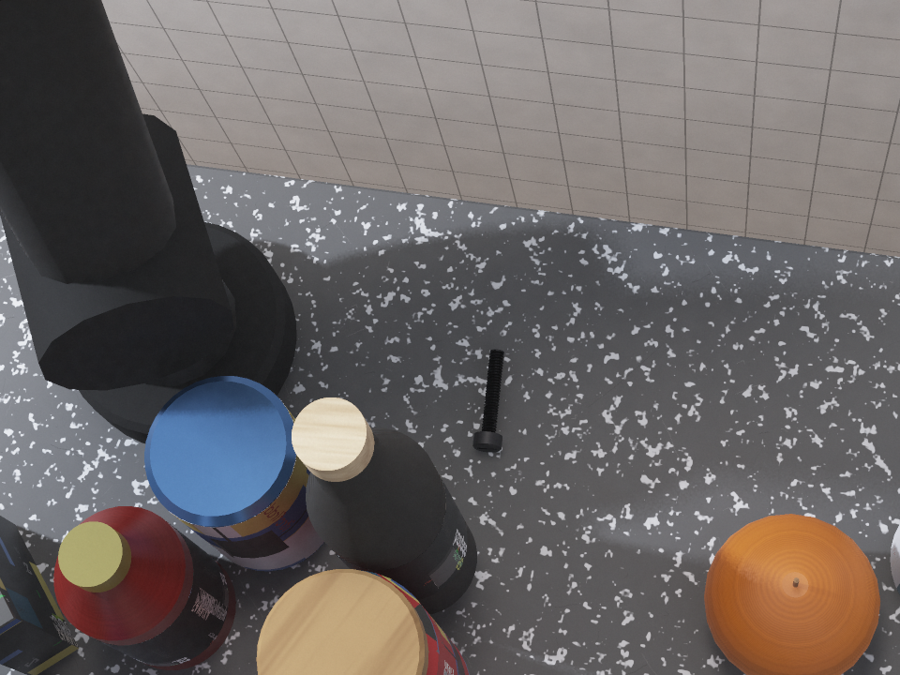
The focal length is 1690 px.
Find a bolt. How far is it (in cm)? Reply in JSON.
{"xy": [487, 432], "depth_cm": 88.0}
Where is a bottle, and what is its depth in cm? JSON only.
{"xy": [382, 503], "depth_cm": 71.2}
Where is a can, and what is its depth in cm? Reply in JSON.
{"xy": [232, 472], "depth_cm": 79.2}
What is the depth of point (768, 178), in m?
1.159
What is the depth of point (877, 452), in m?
0.864
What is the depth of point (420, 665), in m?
0.716
